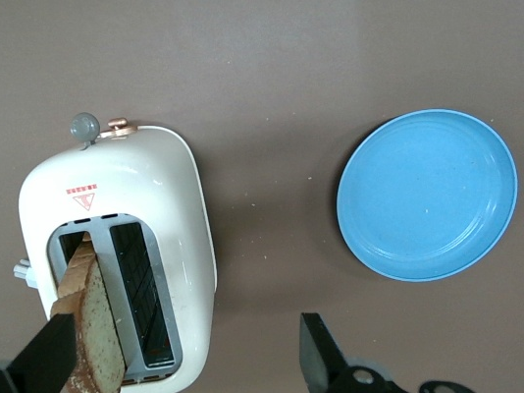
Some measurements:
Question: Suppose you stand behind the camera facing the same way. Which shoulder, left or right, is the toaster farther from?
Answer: right

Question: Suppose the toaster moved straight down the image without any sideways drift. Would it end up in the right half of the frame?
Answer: no

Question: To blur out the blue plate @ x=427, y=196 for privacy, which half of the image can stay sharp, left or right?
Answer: left

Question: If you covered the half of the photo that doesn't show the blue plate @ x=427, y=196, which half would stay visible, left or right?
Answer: right

